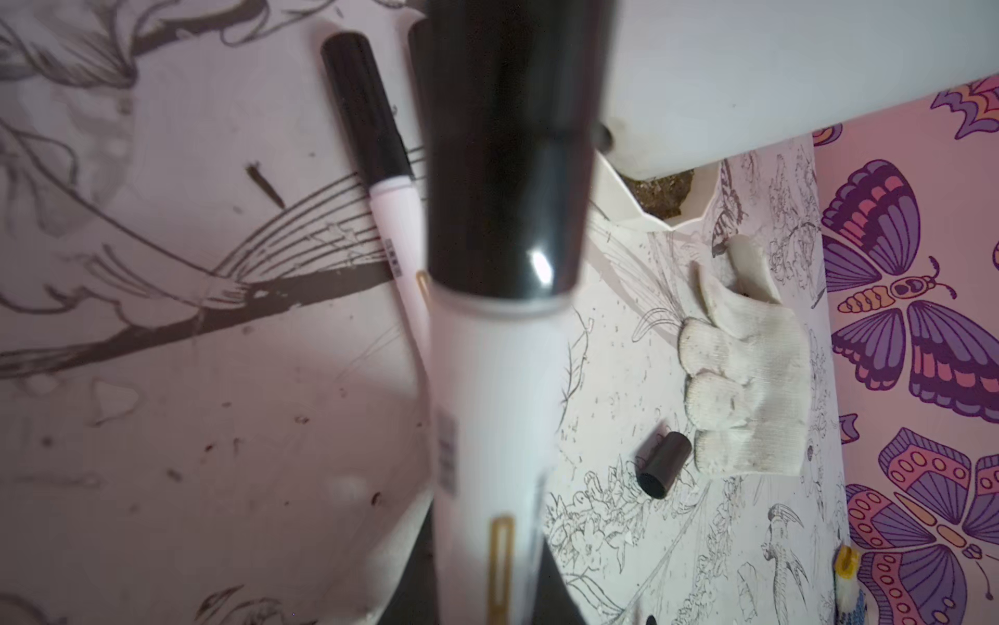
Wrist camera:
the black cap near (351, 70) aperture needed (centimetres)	1.3
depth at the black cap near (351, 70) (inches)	3.4
